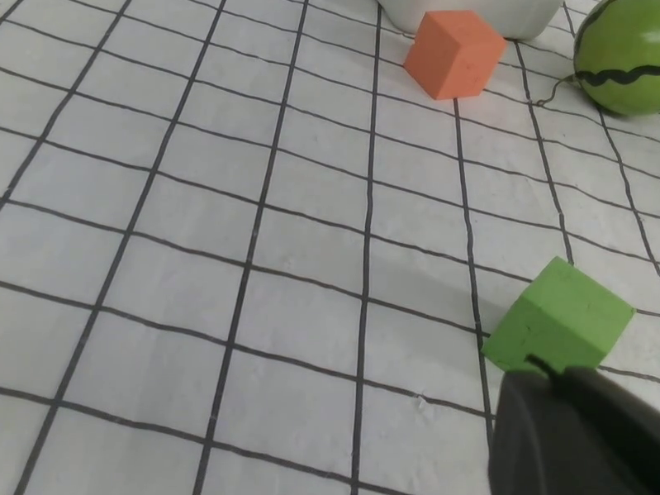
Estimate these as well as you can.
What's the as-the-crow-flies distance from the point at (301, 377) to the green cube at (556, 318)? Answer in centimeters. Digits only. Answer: 9.1
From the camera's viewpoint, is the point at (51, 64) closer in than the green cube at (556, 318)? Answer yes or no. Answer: no
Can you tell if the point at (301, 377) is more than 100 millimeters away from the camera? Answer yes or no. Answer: yes
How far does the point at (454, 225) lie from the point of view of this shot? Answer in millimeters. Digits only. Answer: 345
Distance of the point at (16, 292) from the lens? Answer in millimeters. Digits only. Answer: 239
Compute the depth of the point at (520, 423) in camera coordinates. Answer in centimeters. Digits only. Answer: 10.7
